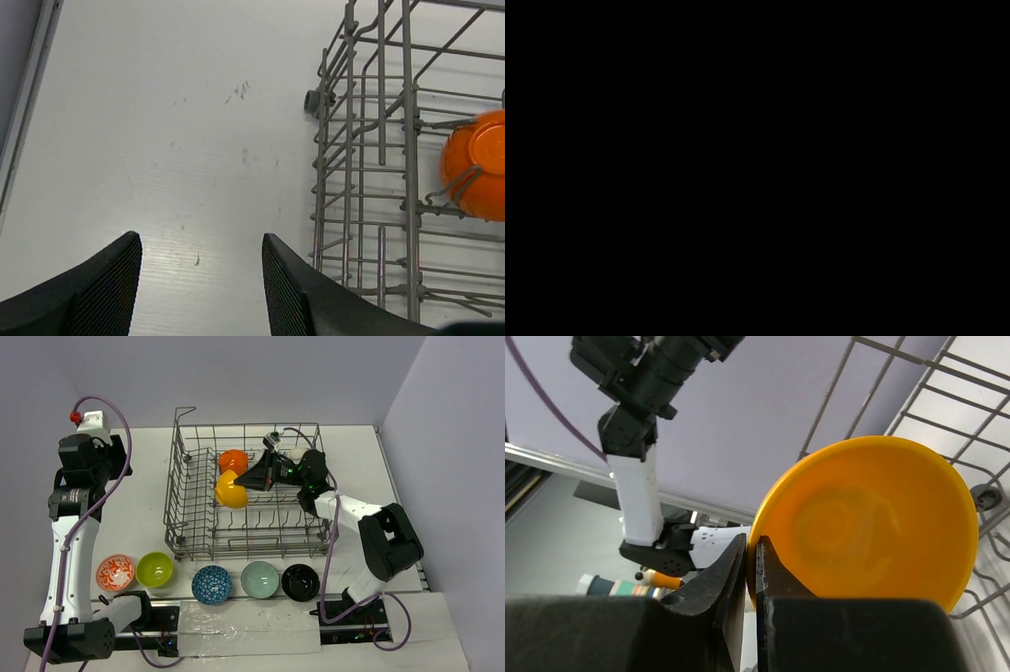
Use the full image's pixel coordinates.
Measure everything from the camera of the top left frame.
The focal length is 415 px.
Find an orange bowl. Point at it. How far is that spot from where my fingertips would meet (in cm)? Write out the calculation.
Where the fingertips would meet: pixel (199, 240), depth ≈ 14.9 cm
Orange bowl: pixel (501, 164), depth ≈ 37.4 cm
Forward = object depth − fingertip depth = 37.4 − 14.9 = 22.5 cm
Right of the fingertips ≈ 26.7 cm
Down from the fingertips ≈ -4.3 cm
Total distance = √(forward² + right² + down²) = √(22.5² + 26.7² + (-4.3)²) = 35.2 cm
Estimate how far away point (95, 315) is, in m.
0.097
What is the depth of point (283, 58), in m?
0.525
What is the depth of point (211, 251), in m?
0.456
